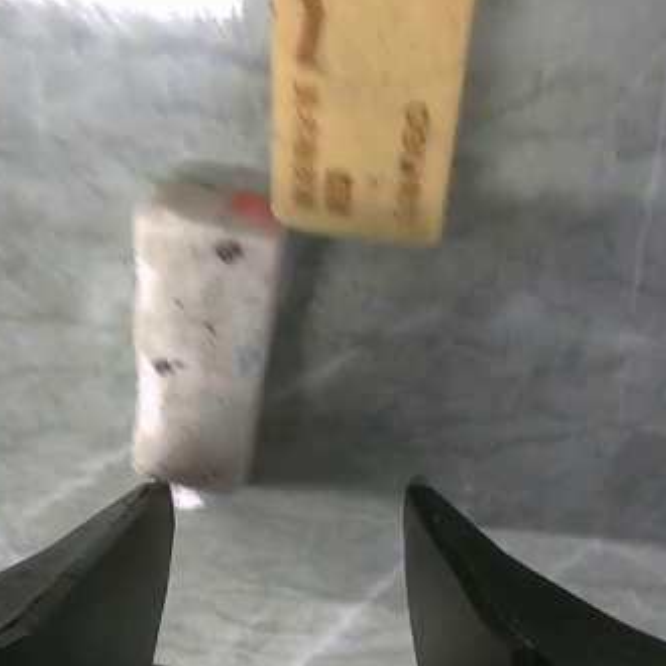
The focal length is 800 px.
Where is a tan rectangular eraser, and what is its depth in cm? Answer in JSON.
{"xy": [376, 91], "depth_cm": 8.8}
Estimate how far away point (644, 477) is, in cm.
13.5
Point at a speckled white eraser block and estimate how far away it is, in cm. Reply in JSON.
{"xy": [206, 325], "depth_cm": 11.7}
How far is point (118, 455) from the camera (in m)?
0.159
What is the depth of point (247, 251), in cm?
10.7
